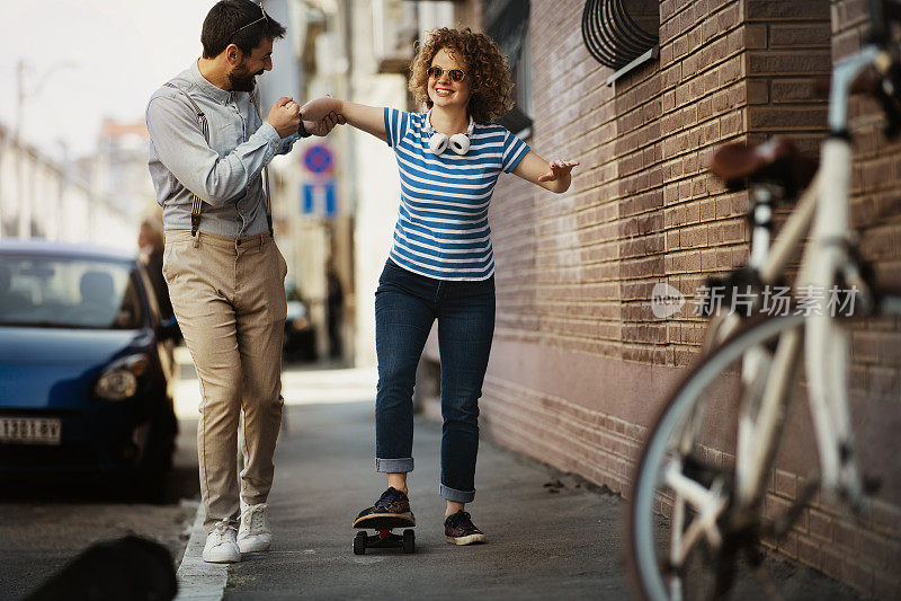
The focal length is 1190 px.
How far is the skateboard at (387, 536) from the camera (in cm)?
475.8
